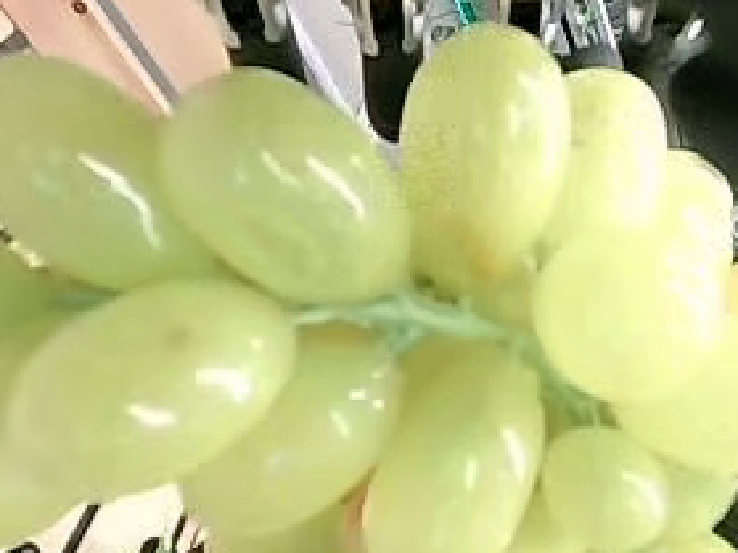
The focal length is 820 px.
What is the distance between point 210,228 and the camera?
10.7cm

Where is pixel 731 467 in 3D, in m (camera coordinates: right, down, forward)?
(0.049, 0.026, 0.105)

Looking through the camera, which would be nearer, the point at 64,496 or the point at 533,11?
the point at 64,496

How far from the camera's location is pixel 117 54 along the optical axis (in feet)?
1.704

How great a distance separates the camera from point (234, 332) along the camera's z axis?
4.04 inches

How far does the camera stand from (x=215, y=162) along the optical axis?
0.342ft

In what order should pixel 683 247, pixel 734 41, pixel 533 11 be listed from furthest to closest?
pixel 533 11 > pixel 683 247 > pixel 734 41

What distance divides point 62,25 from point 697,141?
49.9cm

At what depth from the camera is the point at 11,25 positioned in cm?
49.5

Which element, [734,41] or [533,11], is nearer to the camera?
[734,41]

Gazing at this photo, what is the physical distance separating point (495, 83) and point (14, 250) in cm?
6.9

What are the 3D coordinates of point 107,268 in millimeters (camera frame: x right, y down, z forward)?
(-33, -1, 111)

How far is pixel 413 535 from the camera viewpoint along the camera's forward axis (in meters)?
0.103

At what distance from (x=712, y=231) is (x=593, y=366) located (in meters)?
0.023

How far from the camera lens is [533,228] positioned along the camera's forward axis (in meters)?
0.108

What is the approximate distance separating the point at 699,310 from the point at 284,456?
56 mm

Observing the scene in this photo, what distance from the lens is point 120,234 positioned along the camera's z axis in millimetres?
109

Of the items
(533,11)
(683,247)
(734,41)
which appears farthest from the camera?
(533,11)

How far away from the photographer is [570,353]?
0.106m

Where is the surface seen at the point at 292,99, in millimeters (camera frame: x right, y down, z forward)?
(-9, -21, 107)

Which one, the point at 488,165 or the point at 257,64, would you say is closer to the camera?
the point at 488,165

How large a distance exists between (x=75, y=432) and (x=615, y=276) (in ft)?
0.218
